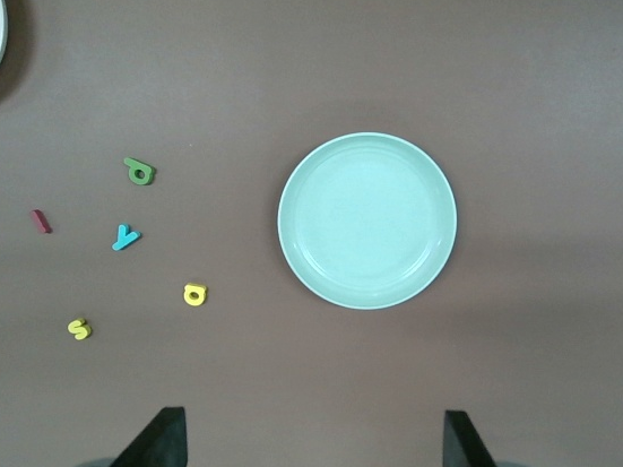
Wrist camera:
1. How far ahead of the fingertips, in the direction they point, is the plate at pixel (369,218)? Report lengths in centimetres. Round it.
35 cm
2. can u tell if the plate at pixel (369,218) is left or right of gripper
right
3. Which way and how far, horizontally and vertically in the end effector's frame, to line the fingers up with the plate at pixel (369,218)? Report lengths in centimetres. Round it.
4 cm right, 7 cm up
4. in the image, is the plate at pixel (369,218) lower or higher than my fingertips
higher
